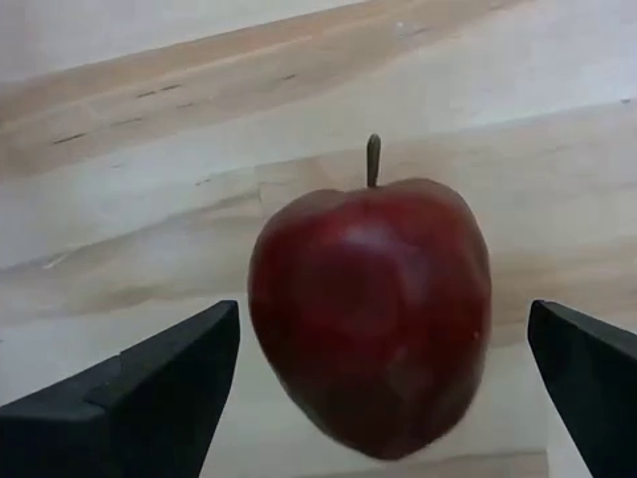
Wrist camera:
Q: How far is the tabletop seen at (609, 158) from where the picture was taken, in cm? Digits only.
A: 13.3
Q: distance camera the apple seen at (370, 312)
(in cm) Digits only.
A: 9.2
Q: Which has the lower depth value, pixel (137, 23) or pixel (191, 325)?
A: pixel (191, 325)
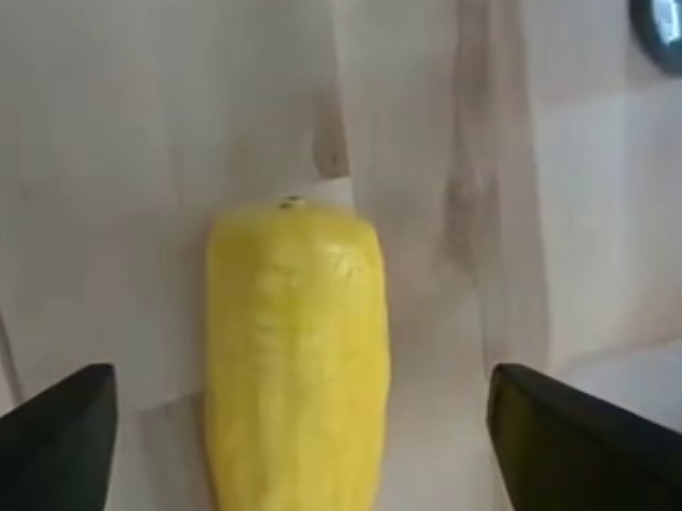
Q: How far is the yellow pepper seen at (293, 417) from where the picture was taken, in cm? Digits only.
A: 14.0
Q: distance camera pixel (516, 501)
(in cm) Digits only.
A: 10.0
Q: Which has the lower depth value, pixel (670, 437) or pixel (323, 199)?
A: pixel (670, 437)
